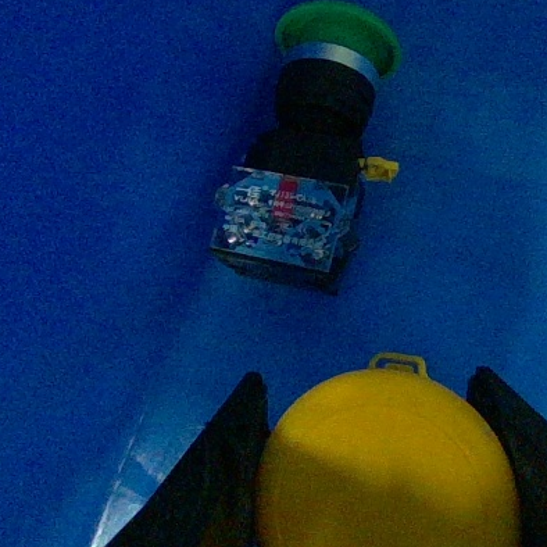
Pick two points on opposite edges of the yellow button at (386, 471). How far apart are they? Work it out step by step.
Real size ≈ 3.6 cm
Edges: (257, 471), (512, 471)
Apparent size = 512 - 257 = 255 px
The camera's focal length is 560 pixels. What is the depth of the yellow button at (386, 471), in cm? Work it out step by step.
Depth = focal length * real size / apparent size = 560 * 3.6 / 255 = 7.9 cm
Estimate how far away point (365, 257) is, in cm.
17.6
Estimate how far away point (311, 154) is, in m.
0.154
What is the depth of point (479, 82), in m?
0.195
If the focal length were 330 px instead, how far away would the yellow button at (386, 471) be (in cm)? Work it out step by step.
Depth = focal length * real size / apparent size = 330 * 3.6 / 255 = 4.7 cm
